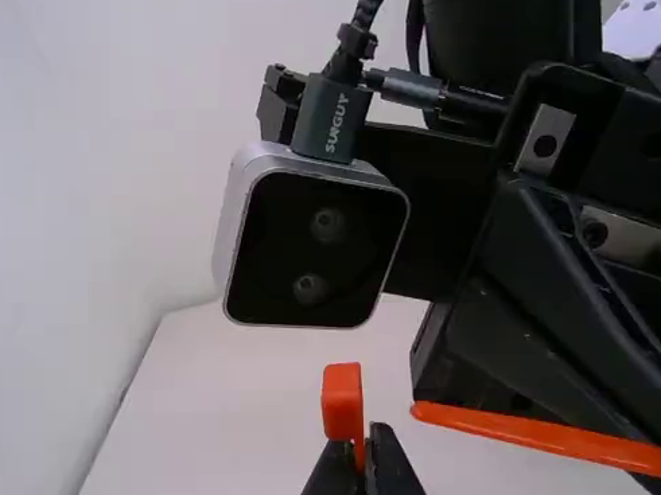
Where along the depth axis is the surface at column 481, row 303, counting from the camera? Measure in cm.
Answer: 12
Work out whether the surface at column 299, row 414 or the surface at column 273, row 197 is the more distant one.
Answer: surface at column 299, row 414
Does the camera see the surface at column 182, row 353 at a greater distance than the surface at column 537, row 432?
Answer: Yes.
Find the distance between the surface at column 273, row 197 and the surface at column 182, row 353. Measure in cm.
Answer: 82
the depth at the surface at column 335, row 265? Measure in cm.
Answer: 13
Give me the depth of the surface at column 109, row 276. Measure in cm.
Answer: 89
